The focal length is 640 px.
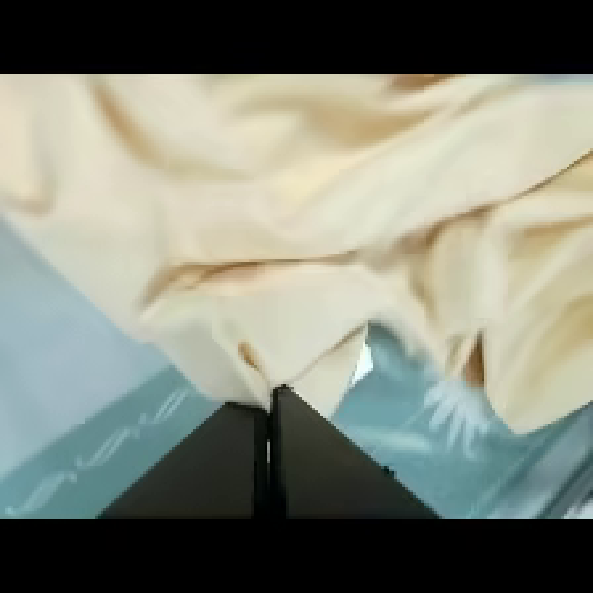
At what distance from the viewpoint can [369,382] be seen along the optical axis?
0.397 metres

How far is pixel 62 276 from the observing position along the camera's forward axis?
0.890ft

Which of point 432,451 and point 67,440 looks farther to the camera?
point 432,451

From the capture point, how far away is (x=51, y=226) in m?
0.264

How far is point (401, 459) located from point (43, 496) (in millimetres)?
239

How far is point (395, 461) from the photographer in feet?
1.414

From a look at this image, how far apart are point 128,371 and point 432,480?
26.0 centimetres

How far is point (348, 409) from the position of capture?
39.1 centimetres

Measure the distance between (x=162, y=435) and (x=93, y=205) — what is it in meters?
0.121

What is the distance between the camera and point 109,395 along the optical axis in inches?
11.78

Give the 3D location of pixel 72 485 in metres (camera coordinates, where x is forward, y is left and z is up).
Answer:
(0.300, 0.096, -0.085)

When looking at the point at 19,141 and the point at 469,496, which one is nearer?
the point at 19,141

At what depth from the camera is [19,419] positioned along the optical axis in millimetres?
278

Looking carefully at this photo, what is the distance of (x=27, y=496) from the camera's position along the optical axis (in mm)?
288

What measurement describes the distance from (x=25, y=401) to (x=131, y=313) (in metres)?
0.059

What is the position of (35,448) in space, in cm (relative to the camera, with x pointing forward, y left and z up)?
(28.5, 10.8, -6.4)

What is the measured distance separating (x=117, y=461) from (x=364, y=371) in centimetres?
15.8

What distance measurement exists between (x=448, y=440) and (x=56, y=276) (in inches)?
12.19

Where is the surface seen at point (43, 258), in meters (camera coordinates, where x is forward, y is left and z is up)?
(0.265, 0.097, 0.020)

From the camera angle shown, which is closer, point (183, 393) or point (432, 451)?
point (183, 393)

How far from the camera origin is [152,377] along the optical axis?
1.015 feet
